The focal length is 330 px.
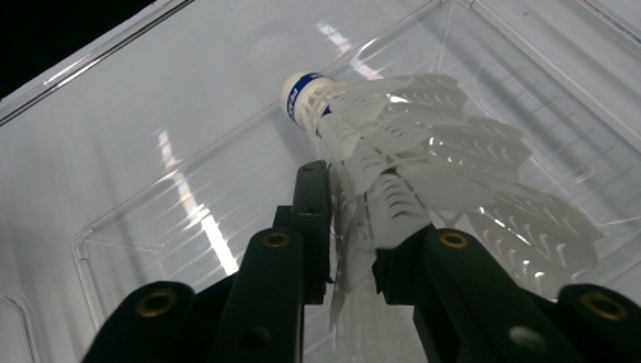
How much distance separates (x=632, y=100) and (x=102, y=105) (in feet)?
0.944

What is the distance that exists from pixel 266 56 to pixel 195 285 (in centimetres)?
13.3

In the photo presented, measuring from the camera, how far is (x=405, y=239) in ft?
0.249

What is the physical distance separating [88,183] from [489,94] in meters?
0.226

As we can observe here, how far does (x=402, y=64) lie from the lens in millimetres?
176

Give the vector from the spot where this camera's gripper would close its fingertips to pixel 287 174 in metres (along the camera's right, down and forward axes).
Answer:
(-0.025, -0.010, 0.055)

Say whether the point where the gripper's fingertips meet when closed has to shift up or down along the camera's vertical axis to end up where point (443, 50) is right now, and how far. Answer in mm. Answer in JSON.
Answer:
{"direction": "up", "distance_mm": 76}

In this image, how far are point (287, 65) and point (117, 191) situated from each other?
121 mm

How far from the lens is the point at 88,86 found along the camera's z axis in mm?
217

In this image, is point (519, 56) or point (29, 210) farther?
point (29, 210)

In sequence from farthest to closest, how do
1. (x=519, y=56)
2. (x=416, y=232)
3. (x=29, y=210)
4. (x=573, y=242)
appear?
(x=29, y=210)
(x=519, y=56)
(x=573, y=242)
(x=416, y=232)

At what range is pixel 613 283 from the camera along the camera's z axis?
0.418 feet

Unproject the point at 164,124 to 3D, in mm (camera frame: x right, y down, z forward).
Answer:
(-92, -33, 194)

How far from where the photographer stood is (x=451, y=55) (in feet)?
0.565

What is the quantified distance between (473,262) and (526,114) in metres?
0.123

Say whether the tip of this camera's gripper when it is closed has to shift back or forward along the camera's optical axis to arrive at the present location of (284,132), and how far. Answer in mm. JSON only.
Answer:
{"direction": "forward", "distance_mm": 63}

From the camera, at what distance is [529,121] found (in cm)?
15.4

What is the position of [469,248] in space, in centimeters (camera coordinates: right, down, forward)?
(3.1, 1.4, 6.9)

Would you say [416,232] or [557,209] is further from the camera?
[557,209]

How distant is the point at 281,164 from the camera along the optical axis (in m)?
0.170

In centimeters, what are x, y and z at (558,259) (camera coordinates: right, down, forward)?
(8.5, 2.8, 11.6)

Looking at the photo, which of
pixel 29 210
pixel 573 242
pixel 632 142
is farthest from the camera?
pixel 29 210

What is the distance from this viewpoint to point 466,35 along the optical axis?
0.572 feet

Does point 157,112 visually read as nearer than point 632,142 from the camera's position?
No

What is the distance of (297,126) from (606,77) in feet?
0.491

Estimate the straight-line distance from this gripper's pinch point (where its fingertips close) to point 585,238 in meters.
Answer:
0.092

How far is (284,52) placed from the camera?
0.194 meters
